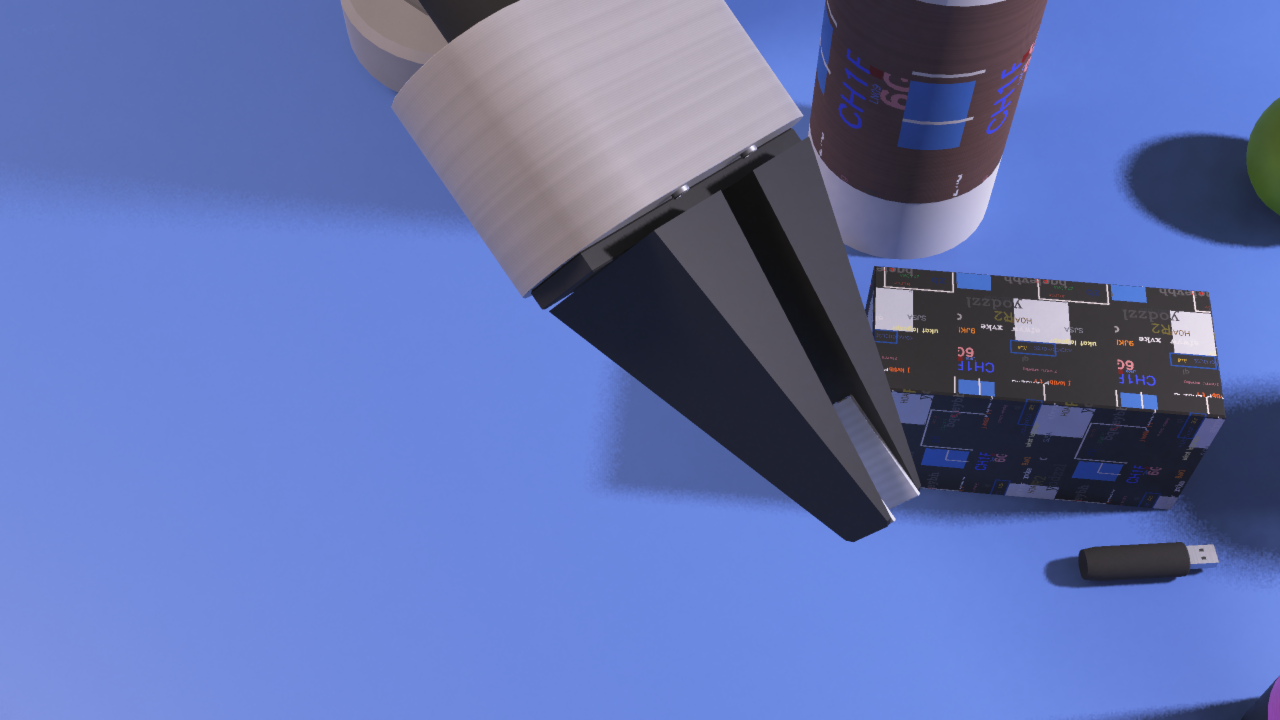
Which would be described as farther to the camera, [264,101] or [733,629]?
[264,101]

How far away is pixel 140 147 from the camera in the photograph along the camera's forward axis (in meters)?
0.737

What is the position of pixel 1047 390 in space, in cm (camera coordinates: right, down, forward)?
(15.3, 1.1, 57.0)

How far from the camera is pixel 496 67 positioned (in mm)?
371

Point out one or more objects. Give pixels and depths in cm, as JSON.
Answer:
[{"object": "plug", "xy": [1144, 561], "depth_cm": 59.8}]

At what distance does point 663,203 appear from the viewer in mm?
401

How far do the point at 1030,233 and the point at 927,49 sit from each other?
0.150m

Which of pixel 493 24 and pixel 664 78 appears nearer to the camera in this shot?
pixel 493 24

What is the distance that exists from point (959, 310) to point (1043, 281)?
1.47 inches

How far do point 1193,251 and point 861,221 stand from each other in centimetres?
15.7

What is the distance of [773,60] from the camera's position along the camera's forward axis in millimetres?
768

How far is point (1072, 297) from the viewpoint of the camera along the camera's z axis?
0.594m

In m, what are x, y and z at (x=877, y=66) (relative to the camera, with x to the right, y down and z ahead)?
(0.095, -0.117, 0.606)

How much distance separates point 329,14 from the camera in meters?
0.787

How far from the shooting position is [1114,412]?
0.568m

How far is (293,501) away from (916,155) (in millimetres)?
297

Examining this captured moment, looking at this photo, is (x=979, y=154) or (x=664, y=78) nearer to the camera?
(x=664, y=78)

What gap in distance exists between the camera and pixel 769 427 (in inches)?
15.86
